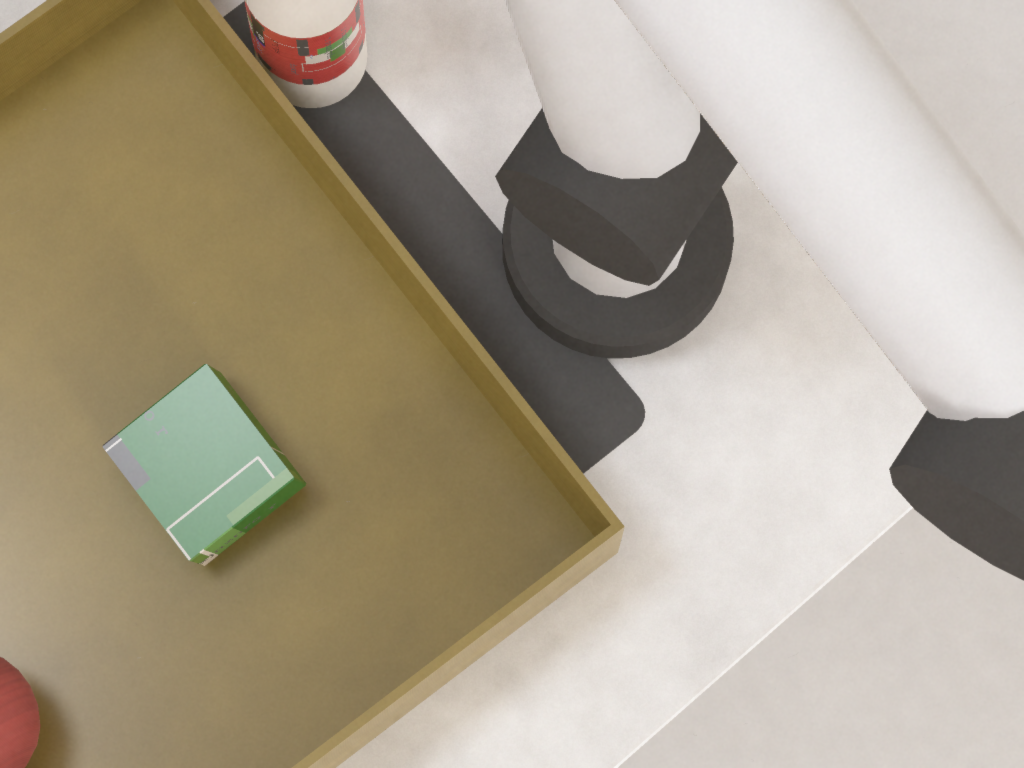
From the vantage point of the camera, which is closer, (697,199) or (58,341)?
(697,199)

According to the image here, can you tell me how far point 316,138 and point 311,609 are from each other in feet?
0.799

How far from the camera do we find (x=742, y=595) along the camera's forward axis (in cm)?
170.5

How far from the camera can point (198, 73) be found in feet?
5.778

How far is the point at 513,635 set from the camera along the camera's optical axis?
5.572 feet

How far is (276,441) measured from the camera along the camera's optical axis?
67.57 inches

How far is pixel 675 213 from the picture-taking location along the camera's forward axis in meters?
1.524

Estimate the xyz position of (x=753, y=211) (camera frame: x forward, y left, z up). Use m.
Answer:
(1.751, -0.129, 0.092)

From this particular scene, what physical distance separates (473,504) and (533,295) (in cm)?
11.4

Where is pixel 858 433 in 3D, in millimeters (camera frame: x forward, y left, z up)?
(1725, -183, -26)

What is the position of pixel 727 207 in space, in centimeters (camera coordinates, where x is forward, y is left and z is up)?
(171.6, -11.3, 9.3)

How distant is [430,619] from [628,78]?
1.293 ft

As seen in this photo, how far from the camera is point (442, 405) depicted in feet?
5.650

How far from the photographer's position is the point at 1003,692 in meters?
2.373

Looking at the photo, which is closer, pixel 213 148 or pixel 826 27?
pixel 826 27

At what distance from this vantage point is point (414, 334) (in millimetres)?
1730

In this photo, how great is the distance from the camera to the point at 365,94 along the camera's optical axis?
176.1 centimetres

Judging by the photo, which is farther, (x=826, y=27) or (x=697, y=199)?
(x=697, y=199)

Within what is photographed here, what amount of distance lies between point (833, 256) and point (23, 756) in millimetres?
579

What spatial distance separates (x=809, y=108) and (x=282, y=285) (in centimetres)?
57.9

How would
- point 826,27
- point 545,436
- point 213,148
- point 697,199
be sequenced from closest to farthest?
point 826,27, point 697,199, point 545,436, point 213,148

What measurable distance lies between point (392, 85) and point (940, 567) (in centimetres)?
79.1

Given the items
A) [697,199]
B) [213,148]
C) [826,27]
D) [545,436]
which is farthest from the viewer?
[213,148]
